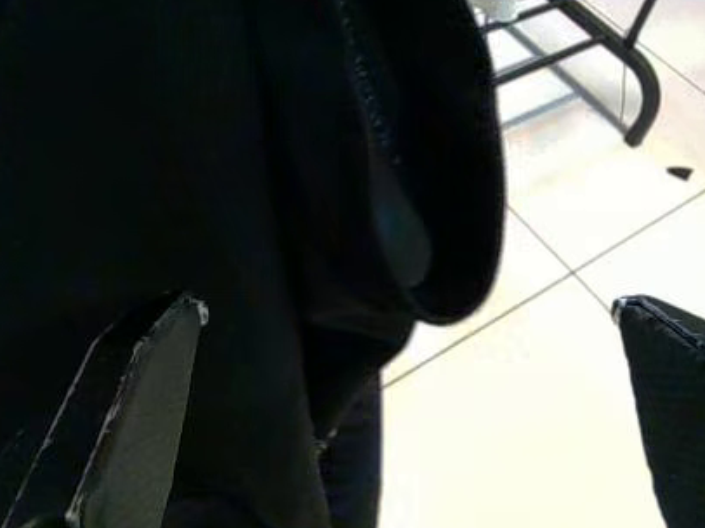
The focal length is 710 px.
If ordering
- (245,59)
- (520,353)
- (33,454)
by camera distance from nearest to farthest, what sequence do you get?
(33,454) < (245,59) < (520,353)

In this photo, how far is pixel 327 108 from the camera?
0.101 m

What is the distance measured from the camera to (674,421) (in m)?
0.090

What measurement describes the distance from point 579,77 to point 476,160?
1121mm

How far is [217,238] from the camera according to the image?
11.1 centimetres

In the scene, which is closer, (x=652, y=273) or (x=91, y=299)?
(x=91, y=299)

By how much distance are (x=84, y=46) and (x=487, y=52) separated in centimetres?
5.8

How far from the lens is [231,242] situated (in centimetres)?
11.3

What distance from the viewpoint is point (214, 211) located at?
0.108 meters

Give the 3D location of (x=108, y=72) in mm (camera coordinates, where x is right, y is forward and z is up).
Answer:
(-32, 92, 25)

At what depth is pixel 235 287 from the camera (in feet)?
0.391

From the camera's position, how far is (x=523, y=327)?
90.9 centimetres

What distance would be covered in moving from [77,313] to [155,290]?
0.041 feet

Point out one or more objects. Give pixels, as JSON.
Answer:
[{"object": "black cloth", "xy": [122, 155]}]

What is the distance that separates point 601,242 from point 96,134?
0.965 meters

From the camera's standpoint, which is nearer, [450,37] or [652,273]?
[450,37]

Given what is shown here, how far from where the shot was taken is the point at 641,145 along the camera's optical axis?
1078 mm

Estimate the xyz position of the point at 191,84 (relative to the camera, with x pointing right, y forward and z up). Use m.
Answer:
(-0.022, 0.095, 0.025)
